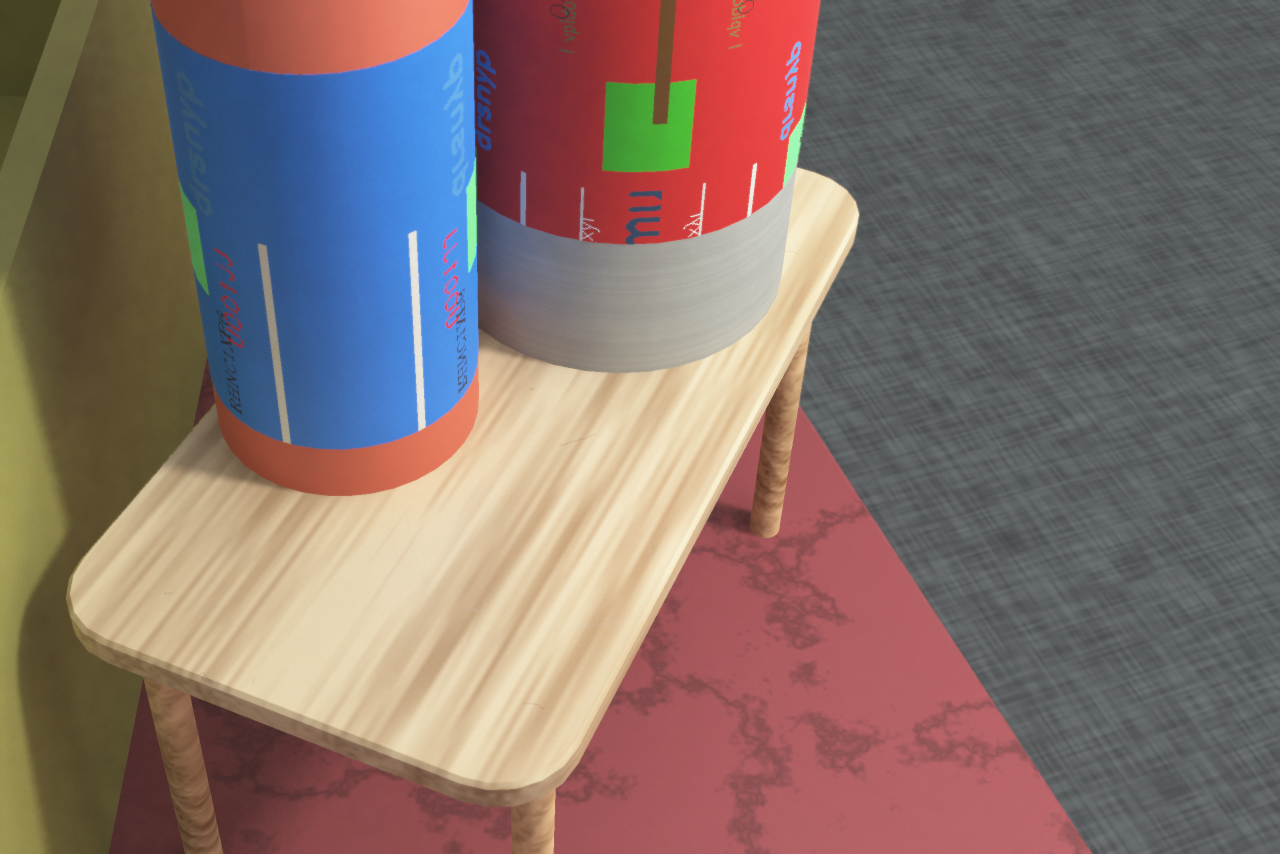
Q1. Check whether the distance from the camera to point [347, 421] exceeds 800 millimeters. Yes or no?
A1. no

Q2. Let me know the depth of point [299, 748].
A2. Looks like 498 millimeters.

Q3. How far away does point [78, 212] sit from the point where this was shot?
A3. It's about 433 millimeters away.

